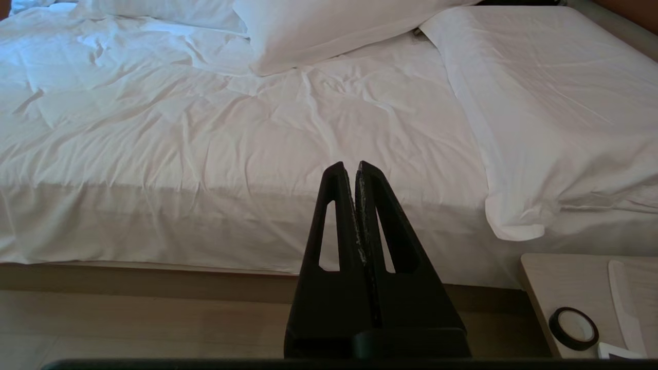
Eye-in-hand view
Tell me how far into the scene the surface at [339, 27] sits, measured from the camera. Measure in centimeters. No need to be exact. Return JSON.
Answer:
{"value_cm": 95}
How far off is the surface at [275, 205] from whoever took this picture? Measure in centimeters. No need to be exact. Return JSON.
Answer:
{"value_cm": 63}
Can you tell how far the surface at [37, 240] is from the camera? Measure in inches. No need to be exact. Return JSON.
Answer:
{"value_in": 28}
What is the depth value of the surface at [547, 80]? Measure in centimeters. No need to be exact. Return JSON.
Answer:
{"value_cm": 69}
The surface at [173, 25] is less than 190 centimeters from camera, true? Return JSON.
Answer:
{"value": true}
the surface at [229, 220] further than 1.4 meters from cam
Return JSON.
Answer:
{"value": false}
